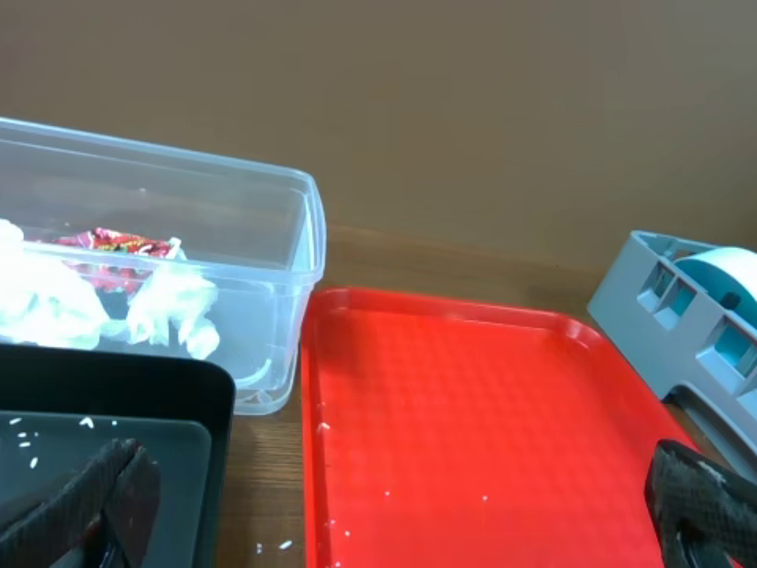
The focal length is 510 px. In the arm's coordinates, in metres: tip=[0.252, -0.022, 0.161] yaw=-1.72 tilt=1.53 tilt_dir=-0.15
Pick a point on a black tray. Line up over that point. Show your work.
Black tray: at (155, 399)
Where the gripper would land: below the picture
Error right in the picture ≈ -0.109 m
Error up in the picture ≈ 0.163 m
Picture right, in the arm's axes = (cos(yaw), sin(yaw)) = (cos(-1.72), sin(-1.72)) = (-0.149, -0.989)
Picture up, in the arm's axes = (-sin(yaw), cos(yaw)) = (0.989, -0.149)
Move = error right × picture right + error up × picture up = -0.109 × (-0.149, -0.989) + 0.163 × (0.989, -0.149) = (0.177, 0.084) m
New position = tip + move = (0.252, -0.022) + (0.177, 0.084) = (0.429, 0.062) m
Length of the move = √(0.177² + 0.084²) = 0.196 m
Lined up before the move (within 0.02 m)? 0.196 ≥ 0.02, so no
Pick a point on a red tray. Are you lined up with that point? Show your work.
Red tray: at (488, 423)
Where the gripper would land: below the picture
Error right in the picture ≈ 0.107 m
Error up in the picture ≈ 0.213 m
Picture right, in the arm's axes = (cos(yaw), sin(yaw)) = (cos(-1.72), sin(-1.72)) = (-0.149, -0.989)
Picture up, in the arm's axes = (-sin(yaw), cos(yaw)) = (0.989, -0.149)
Move = error right × picture right + error up × picture up = 0.107 × (-0.149, -0.989) + 0.213 × (0.989, -0.149) = (0.195, -0.138) m
New position = tip + move = (0.252, -0.022) + (0.195, -0.138) = (0.447, -0.160) m
Length of the move = √(0.195² + (-0.138)²) = 0.239 m
Lined up (within 0.02 m)? 0.239 ≥ 0.02, so no
